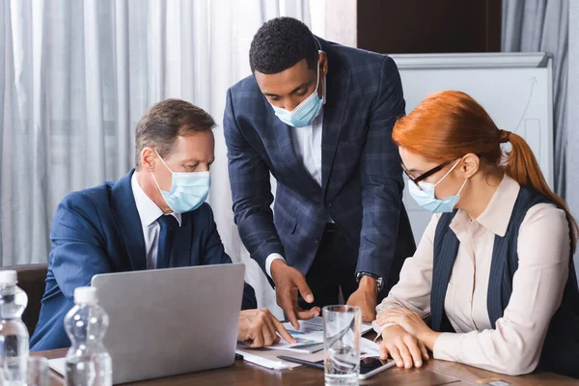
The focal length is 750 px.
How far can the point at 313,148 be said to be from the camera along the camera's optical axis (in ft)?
7.92

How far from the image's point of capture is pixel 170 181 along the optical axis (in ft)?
6.54

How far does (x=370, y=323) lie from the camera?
75.5 inches

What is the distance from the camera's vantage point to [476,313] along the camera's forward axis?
1843 mm

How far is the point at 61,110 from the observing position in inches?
122

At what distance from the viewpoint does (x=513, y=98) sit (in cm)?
339

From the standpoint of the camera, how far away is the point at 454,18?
3.80 m

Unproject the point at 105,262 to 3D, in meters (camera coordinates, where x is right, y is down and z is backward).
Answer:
(-0.45, 0.17, -1.83)

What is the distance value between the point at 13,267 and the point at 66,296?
42 centimetres

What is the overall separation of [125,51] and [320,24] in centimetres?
102

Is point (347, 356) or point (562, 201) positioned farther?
point (562, 201)

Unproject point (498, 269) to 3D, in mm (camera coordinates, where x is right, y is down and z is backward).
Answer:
(492, 181, -1778)

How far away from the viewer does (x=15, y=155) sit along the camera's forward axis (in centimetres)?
300

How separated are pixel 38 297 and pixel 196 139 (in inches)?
25.5

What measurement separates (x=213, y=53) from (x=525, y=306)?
2237 mm

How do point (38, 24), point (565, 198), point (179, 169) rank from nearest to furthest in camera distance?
point (179, 169)
point (38, 24)
point (565, 198)

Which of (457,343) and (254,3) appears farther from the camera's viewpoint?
(254,3)

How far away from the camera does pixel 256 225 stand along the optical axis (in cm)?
238

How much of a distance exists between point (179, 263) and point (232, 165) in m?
0.54

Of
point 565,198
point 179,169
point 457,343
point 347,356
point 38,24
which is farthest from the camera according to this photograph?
point 565,198

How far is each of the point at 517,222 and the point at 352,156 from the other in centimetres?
72

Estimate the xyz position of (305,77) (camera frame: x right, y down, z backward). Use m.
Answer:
(0.04, -0.32, -2.10)

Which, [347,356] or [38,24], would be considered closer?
[347,356]
